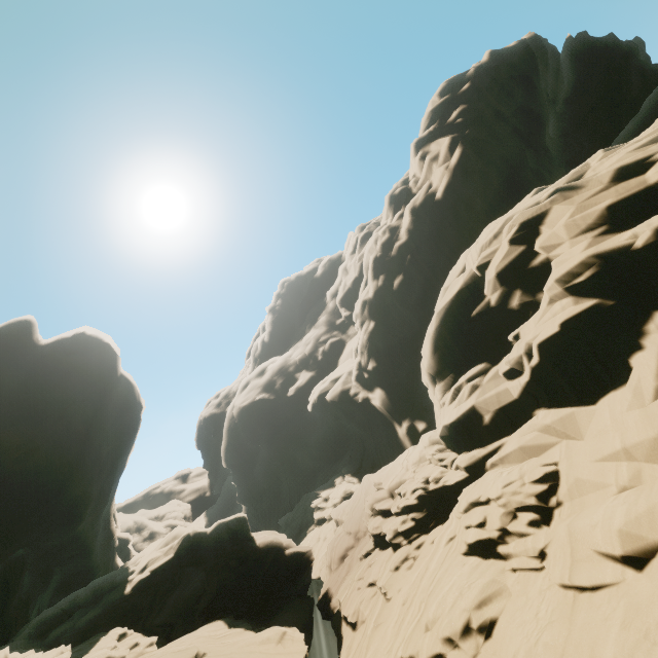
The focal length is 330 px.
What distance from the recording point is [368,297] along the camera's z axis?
43.0 m

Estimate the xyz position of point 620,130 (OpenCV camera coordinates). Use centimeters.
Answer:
(3092, -2111, 3491)

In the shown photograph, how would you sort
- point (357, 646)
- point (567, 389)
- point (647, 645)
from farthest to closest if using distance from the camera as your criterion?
point (357, 646) → point (567, 389) → point (647, 645)

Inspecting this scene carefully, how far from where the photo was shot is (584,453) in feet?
37.5

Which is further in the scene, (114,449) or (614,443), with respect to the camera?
(114,449)

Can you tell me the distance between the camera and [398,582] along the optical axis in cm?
1484

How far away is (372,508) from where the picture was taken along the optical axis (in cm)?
2112

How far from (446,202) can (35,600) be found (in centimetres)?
4844

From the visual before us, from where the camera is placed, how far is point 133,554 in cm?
4362

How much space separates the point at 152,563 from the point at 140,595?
1.50 meters

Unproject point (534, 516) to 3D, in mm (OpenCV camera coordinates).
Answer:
(7204, 6590, 11555)

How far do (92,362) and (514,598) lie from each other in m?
34.3

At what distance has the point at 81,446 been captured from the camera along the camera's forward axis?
28406mm

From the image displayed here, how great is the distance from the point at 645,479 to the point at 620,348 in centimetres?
423

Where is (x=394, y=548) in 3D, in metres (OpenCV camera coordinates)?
(3.39, 11.39, 17.08)

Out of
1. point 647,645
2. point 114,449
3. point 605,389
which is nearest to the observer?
point 647,645

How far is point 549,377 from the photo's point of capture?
1373 centimetres

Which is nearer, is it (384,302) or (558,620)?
(558,620)

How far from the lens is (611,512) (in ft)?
29.6

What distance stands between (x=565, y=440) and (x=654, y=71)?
4843cm

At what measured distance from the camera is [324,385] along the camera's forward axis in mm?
49125

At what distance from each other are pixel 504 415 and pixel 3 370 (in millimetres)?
36881

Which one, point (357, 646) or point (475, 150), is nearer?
point (357, 646)
